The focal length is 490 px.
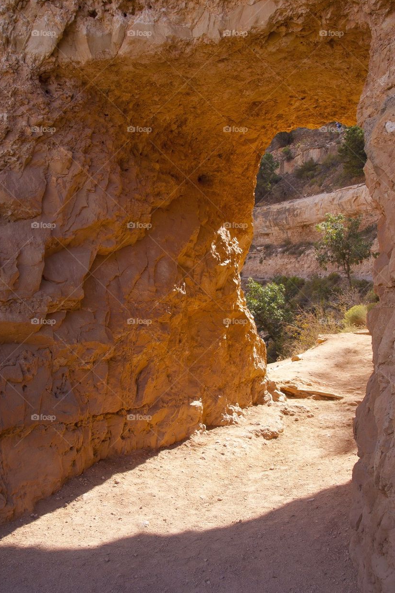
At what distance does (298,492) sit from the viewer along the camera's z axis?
15.0 ft

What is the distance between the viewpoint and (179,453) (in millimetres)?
5521

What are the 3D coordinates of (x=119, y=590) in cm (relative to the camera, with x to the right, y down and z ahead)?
(-53, 199, 331)

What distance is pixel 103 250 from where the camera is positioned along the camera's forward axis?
5.03 meters

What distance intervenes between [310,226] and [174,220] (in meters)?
20.8

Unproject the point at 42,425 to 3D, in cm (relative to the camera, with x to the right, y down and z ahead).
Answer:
(-145, 120, 456)

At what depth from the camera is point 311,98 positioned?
5.10 m

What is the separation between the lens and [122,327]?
16.9 feet

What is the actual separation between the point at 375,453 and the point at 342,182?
23.8 metres

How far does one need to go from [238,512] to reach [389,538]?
1841mm

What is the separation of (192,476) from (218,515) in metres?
0.76

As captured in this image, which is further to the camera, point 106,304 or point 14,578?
point 106,304

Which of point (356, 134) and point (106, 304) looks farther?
point (356, 134)

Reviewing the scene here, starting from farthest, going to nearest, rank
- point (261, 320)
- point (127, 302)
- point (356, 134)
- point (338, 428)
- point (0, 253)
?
point (356, 134) → point (261, 320) → point (338, 428) → point (127, 302) → point (0, 253)

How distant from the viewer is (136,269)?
5.33m

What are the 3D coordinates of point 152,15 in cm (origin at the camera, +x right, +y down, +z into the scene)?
(-38, -240, 413)

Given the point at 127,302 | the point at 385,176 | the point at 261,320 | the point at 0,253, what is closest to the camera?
the point at 385,176

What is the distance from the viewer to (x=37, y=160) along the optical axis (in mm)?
4528

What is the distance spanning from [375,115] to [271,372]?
255 inches

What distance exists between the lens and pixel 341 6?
3.56m

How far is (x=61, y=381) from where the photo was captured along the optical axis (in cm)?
476

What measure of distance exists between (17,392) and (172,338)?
194 centimetres
